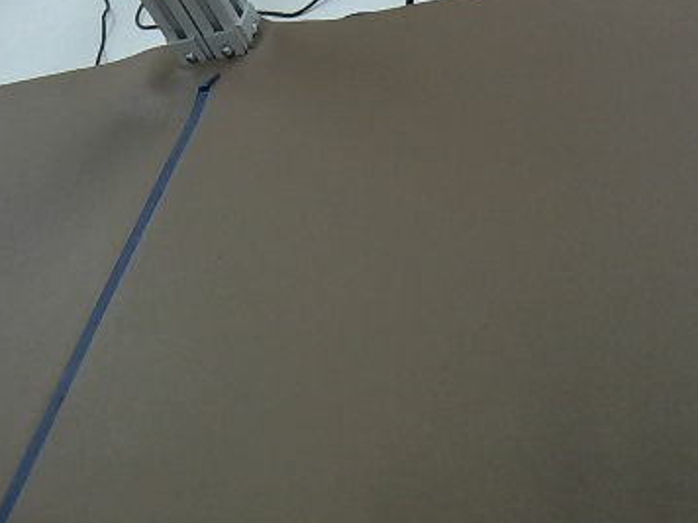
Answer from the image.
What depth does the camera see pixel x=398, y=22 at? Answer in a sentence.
The depth of pixel x=398, y=22 is 61.2 centimeters.
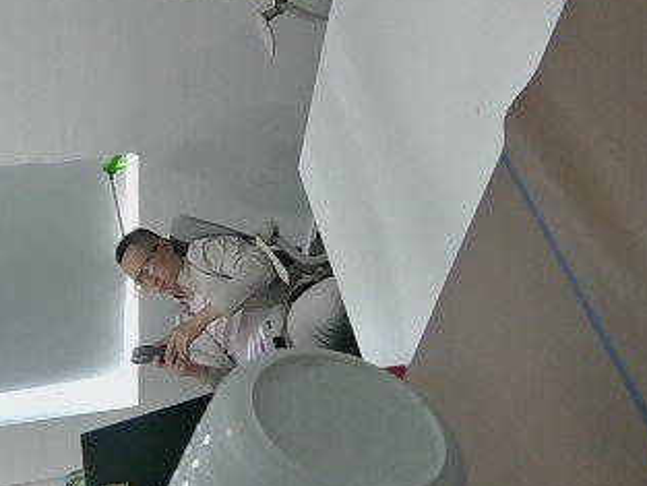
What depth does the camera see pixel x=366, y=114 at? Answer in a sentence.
The depth of pixel x=366, y=114 is 149.3 centimeters.
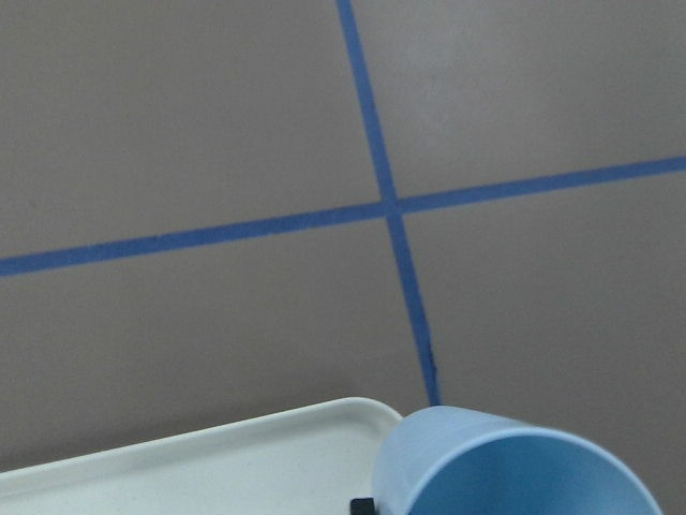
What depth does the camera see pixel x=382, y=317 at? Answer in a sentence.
The depth of pixel x=382, y=317 is 27.6 centimeters.
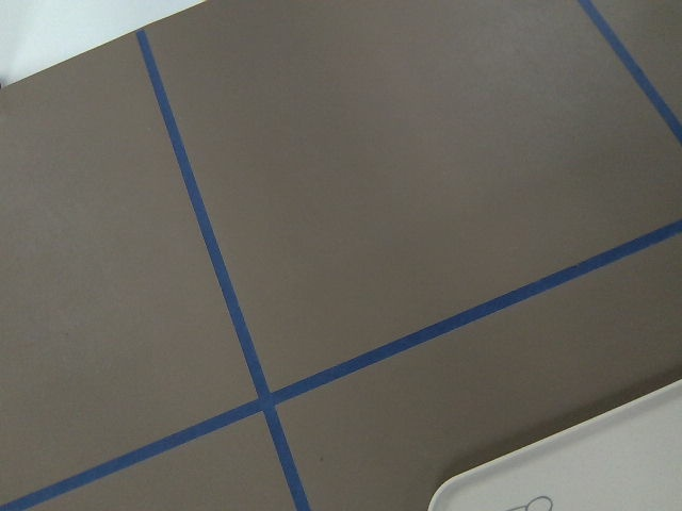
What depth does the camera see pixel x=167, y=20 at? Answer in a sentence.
The depth of pixel x=167, y=20 is 50.8 centimeters.
